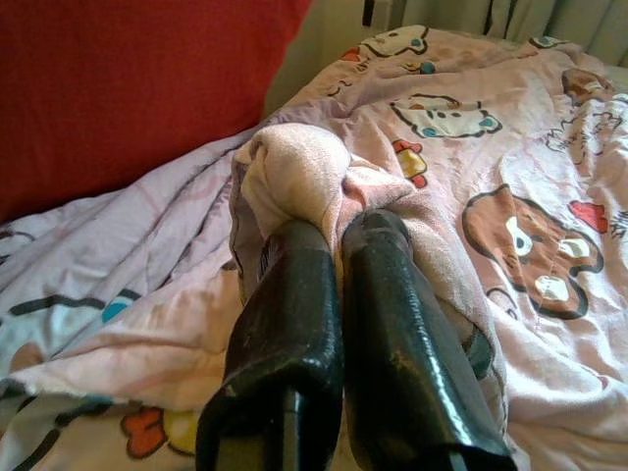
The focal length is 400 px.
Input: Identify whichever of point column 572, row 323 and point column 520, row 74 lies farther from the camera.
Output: point column 520, row 74
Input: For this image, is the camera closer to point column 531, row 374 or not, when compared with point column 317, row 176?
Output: no
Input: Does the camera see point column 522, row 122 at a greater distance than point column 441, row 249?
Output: yes
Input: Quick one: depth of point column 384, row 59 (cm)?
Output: about 94.7 cm
